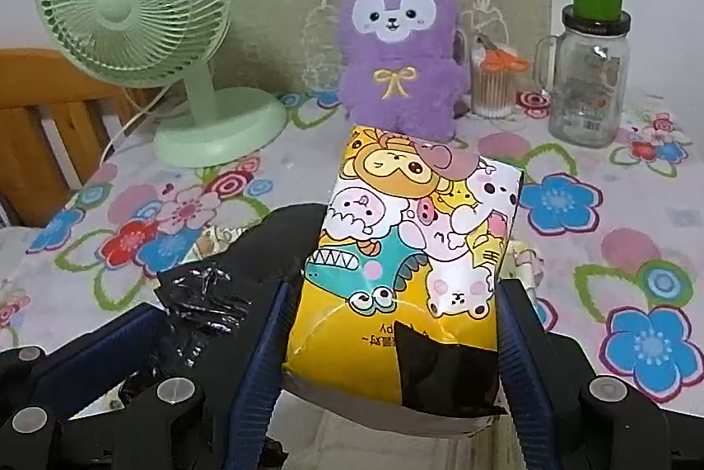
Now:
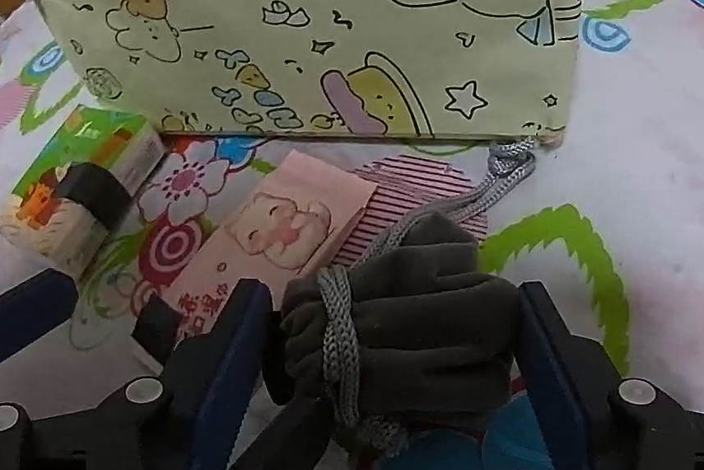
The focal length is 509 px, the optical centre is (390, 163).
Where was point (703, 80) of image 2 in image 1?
out of view
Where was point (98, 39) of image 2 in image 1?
out of view
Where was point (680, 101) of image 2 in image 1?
out of view
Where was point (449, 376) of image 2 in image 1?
out of view
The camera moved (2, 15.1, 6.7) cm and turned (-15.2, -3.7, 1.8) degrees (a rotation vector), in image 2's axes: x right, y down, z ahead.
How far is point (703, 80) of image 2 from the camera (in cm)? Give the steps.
Same point in image 1: out of view, so can't triangulate
Estimated depth ≈ 19.1 cm
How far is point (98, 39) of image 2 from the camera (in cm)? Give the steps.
Same point in image 1: out of view, so can't triangulate
Estimated depth ≈ 16.5 cm
